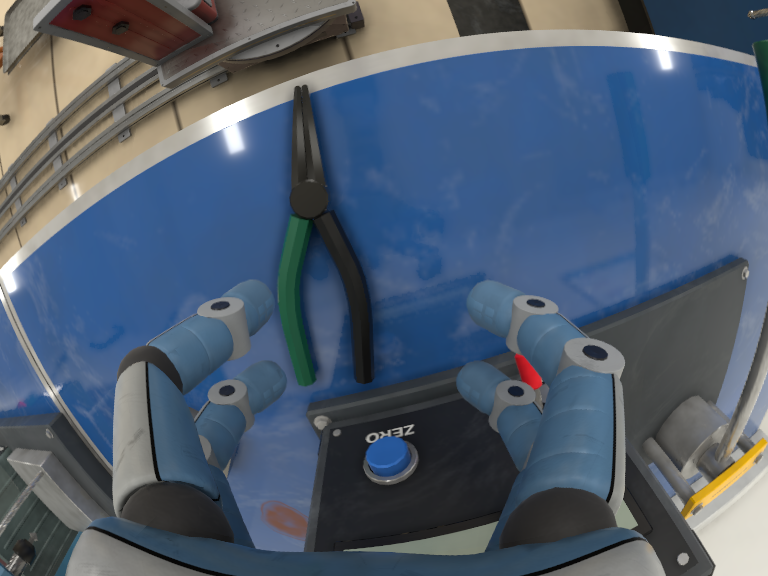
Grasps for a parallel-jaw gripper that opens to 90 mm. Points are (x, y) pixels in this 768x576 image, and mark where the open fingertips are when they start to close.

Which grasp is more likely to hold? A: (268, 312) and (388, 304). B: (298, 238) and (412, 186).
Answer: A

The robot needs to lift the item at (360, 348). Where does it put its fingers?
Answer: [[264, 289], [372, 251]]

